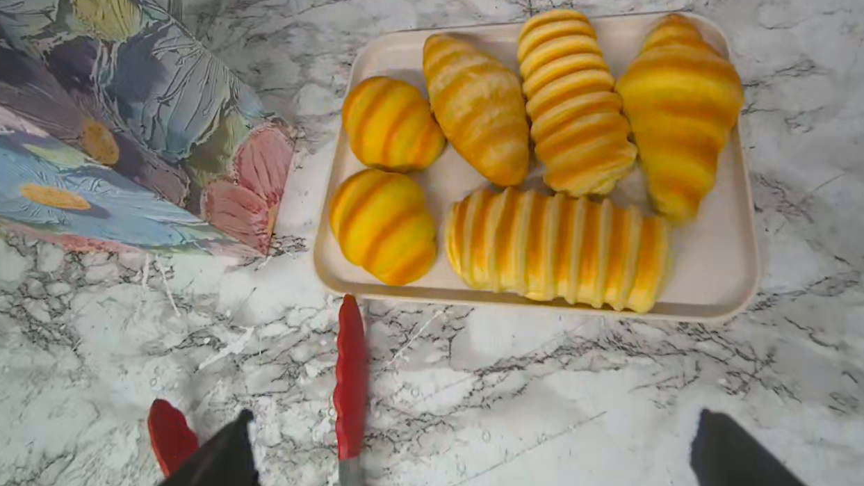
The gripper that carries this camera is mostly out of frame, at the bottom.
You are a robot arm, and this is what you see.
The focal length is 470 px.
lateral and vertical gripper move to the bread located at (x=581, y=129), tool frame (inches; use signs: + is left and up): (-2.7, -0.8)
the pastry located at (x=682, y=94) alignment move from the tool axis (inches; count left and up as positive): (-5.2, 0.1)
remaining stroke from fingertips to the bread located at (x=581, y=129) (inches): 9.3
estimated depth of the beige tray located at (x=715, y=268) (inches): 11.9
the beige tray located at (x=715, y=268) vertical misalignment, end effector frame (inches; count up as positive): -3.6
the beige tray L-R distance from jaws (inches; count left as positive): -6.1
